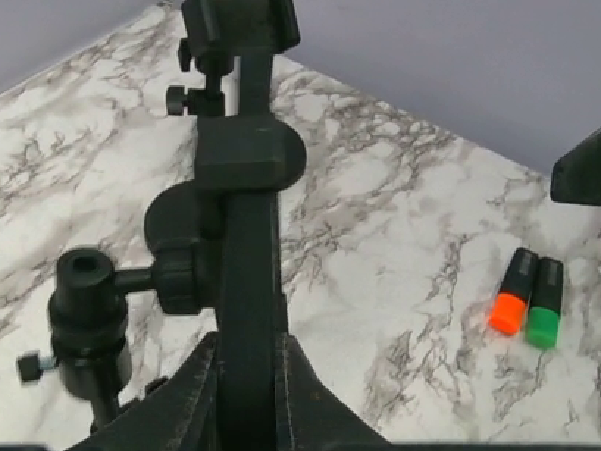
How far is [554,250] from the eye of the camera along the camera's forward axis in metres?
0.598

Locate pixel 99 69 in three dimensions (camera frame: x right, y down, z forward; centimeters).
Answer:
(-23.9, -18.4, 68.9)

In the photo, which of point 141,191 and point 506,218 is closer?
point 141,191

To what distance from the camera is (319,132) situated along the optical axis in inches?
26.36

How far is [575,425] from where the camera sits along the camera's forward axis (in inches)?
18.19

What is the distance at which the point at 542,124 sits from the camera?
67.8 cm

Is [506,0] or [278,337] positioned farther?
[506,0]

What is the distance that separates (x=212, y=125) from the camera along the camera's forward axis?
0.504 feet

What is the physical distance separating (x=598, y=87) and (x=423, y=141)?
0.187 metres

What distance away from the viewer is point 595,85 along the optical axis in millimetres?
626

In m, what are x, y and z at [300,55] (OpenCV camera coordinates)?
(-0.001, -0.225, 0.787)

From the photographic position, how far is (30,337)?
0.439 meters

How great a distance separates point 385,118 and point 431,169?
0.095 metres

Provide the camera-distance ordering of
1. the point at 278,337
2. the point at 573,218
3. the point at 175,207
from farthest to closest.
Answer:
the point at 573,218, the point at 175,207, the point at 278,337

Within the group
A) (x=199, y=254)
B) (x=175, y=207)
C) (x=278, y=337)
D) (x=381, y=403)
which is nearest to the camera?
(x=278, y=337)

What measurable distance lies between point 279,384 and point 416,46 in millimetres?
657

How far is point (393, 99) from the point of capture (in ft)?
2.479

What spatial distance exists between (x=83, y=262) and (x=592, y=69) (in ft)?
1.957

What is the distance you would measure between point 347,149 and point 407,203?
0.098m

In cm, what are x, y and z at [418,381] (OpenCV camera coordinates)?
(9.6, 12.8, 46.7)

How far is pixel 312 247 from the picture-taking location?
549 mm

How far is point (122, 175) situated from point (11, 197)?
106 mm

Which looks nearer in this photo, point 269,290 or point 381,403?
point 269,290
